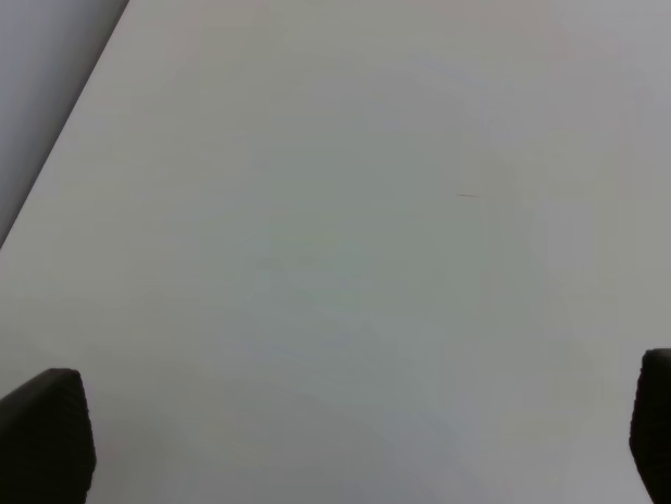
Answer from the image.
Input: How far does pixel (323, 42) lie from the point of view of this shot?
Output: ~528 mm
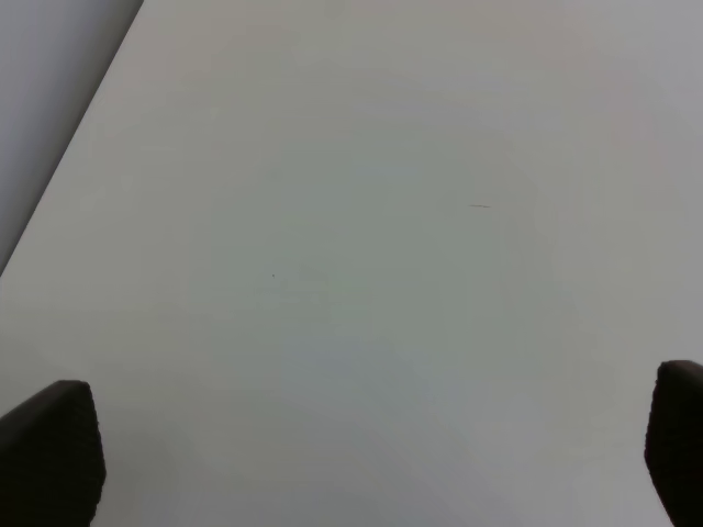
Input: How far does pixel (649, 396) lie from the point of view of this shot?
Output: ~375 mm
